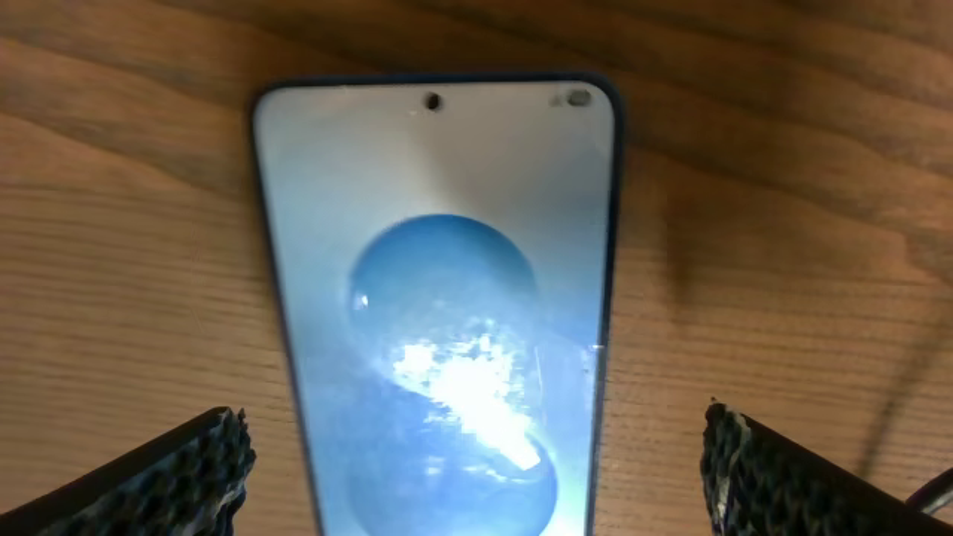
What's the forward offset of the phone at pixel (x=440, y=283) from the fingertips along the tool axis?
0.028m
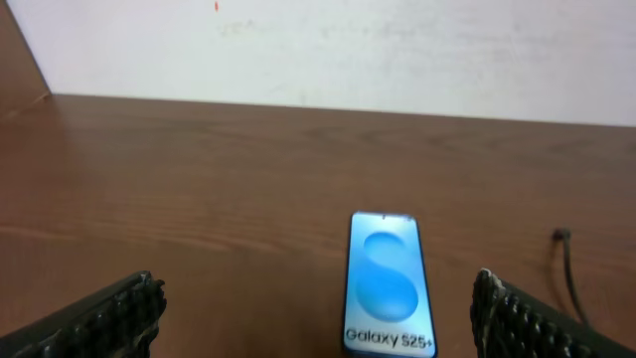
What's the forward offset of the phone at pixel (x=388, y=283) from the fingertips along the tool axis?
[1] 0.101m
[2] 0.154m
2
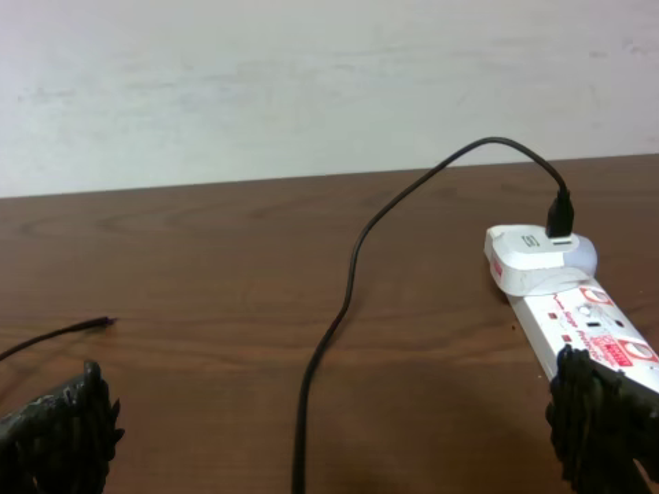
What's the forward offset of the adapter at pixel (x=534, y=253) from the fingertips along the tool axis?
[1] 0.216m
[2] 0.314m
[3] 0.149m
1
